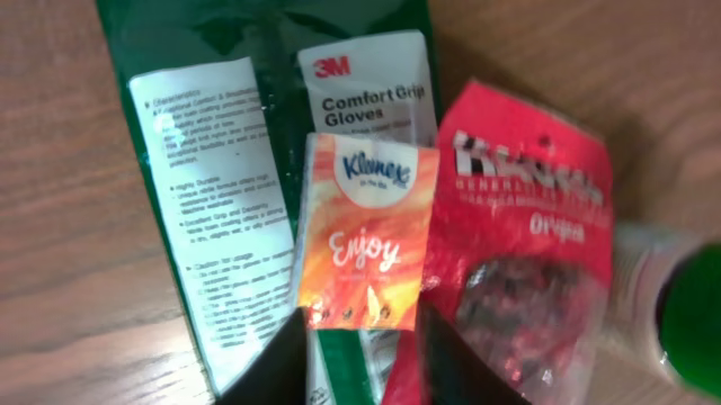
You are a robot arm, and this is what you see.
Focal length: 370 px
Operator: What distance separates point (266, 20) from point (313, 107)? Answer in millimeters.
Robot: 41 millimeters
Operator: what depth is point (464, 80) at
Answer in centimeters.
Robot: 18.8 centimeters
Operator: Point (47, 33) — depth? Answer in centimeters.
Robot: 14.4 centimeters
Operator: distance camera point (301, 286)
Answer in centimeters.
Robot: 13.1 centimeters
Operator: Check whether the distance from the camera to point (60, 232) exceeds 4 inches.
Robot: Yes
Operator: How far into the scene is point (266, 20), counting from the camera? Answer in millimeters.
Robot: 152 millimeters
